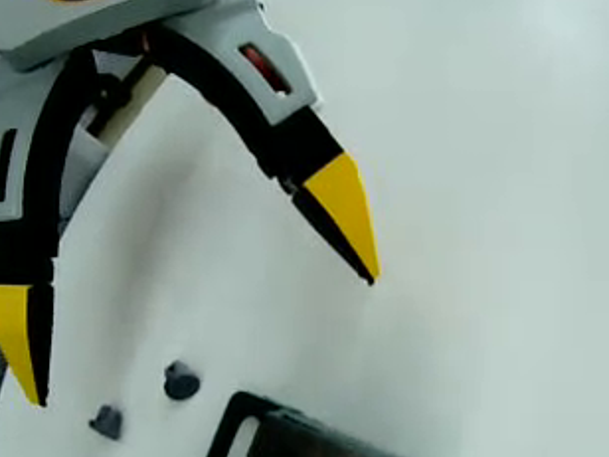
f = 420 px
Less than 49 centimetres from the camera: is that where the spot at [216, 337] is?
yes
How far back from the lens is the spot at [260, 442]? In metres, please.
0.141
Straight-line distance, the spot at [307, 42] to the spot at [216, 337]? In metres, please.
0.229
